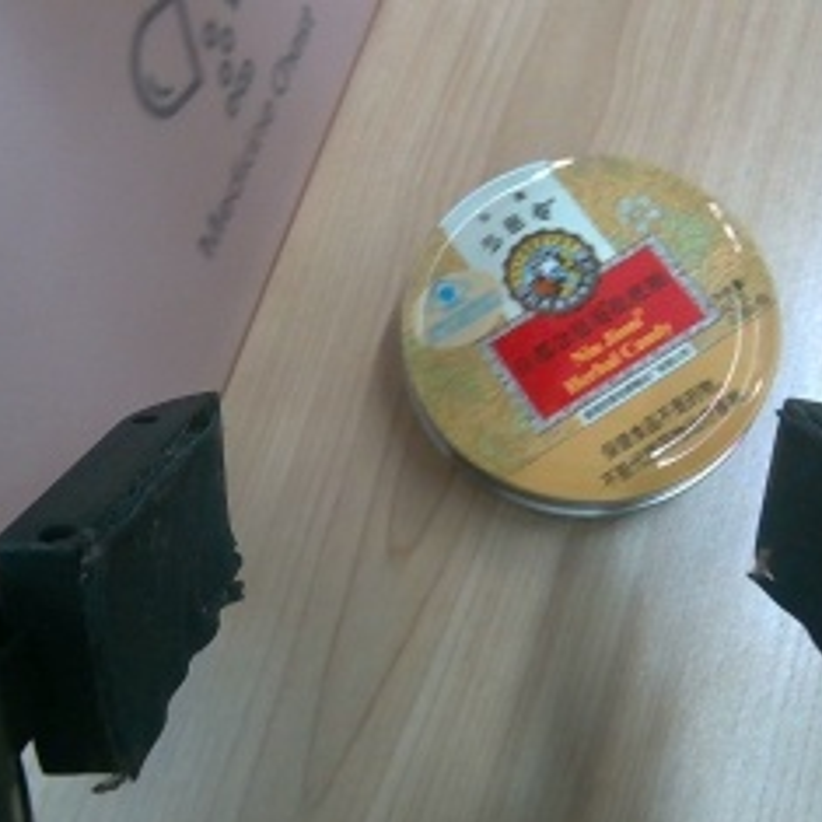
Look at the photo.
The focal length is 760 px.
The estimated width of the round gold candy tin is 0.07 m.
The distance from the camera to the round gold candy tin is 0.14 m.
